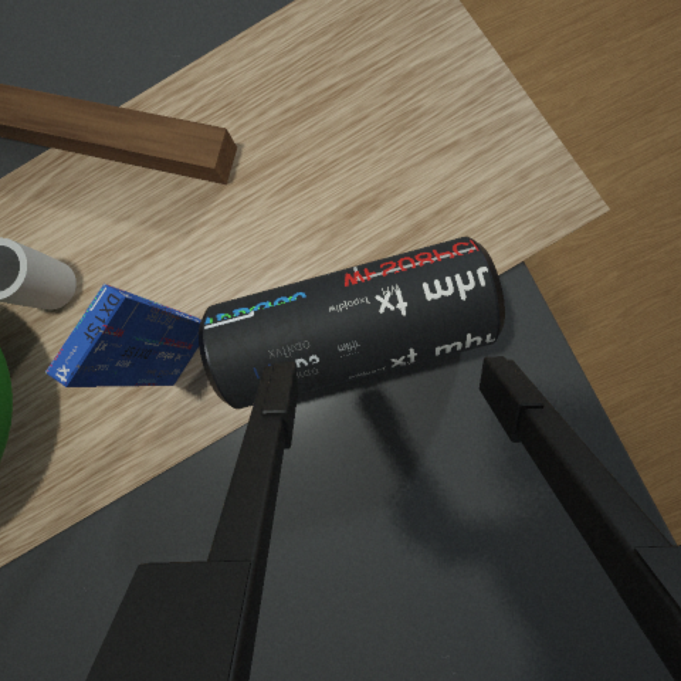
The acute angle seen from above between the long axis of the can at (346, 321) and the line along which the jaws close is 13°.
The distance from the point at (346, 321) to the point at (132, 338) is 90 mm.
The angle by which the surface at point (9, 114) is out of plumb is 90°.
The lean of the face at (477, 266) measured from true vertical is 76°.
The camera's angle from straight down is 7°.
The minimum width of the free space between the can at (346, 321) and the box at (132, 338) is 10 mm.
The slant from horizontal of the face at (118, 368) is 90°.
